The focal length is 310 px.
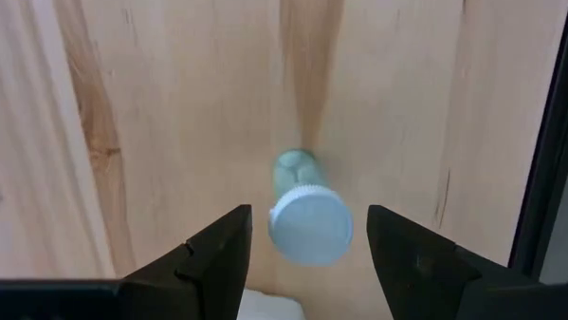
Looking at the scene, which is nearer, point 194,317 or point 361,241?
point 194,317

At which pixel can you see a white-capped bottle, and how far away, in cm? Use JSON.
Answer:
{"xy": [309, 219], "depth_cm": 8.5}

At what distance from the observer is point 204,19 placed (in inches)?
5.51

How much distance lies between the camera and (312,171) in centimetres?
15.0

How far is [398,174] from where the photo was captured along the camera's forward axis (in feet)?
0.551

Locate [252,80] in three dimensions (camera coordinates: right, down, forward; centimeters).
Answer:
(-1.5, -3.8, 14.9)

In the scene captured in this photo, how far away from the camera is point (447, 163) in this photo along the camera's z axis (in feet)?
0.552

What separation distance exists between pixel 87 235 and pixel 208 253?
5.26 inches

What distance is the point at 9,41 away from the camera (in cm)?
13.7

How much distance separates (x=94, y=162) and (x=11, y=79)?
1.97 inches

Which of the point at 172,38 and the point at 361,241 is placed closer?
the point at 172,38

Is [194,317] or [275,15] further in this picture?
[275,15]

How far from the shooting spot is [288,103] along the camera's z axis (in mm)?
153

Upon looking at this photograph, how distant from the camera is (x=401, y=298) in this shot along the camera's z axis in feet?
0.262

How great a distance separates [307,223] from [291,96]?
0.083m

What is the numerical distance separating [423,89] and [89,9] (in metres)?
0.161

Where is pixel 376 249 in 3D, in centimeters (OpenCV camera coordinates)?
(2.9, 2.8, 9.5)

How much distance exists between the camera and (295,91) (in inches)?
5.98
